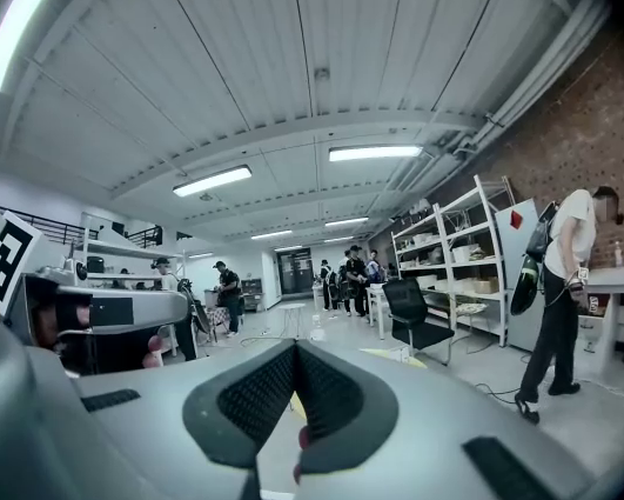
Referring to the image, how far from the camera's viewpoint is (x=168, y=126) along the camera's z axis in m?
2.814

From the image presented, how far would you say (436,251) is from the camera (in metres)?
5.913

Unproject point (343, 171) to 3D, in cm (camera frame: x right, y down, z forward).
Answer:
(121.2, -289.9, 631.7)

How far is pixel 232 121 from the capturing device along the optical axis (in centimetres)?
332.0

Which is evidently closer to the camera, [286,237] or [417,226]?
[417,226]

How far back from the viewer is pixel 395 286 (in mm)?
3908

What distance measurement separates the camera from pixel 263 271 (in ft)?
34.792

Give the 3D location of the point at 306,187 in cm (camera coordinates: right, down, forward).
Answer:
(-21.2, -258.9, 719.3)

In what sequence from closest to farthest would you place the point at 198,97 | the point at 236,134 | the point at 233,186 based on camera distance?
the point at 198,97 → the point at 236,134 → the point at 233,186

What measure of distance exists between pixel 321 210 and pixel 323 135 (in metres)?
5.367

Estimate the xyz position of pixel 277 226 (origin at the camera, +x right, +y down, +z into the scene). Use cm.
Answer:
(-207.5, -145.7, 1072.7)

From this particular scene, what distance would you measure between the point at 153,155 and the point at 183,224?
17.192 ft

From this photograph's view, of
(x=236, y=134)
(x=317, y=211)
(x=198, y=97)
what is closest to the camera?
(x=198, y=97)

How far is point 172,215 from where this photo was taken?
716.9 cm

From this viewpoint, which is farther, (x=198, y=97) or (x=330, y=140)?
(x=330, y=140)

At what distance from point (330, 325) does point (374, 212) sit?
712.1 cm

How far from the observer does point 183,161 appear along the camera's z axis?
148.25 inches

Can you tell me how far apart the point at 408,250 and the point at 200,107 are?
901.1 cm

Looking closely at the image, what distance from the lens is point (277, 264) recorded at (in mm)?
11166

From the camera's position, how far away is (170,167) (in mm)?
3815

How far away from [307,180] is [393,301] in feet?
17.041

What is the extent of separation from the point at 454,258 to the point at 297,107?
19.962 ft
